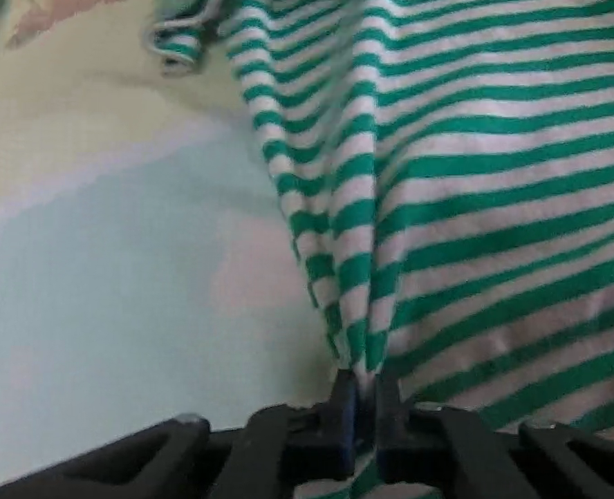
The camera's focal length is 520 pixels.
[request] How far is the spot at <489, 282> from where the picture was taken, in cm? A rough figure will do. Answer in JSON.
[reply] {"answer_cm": 19}
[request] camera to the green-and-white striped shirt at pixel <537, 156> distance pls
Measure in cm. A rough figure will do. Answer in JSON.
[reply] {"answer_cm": 21}
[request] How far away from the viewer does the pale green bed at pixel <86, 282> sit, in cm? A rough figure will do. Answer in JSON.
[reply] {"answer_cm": 23}
